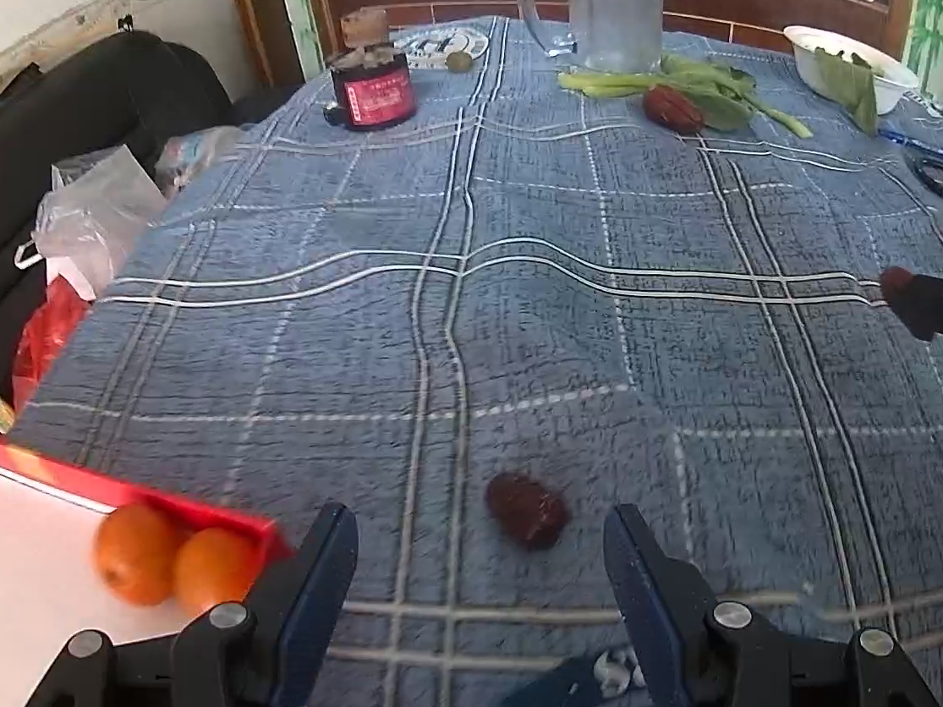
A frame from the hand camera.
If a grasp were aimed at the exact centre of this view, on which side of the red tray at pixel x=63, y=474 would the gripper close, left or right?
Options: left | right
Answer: right
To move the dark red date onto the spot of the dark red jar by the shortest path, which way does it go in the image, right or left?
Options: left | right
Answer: left
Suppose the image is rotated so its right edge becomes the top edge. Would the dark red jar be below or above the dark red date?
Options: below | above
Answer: below
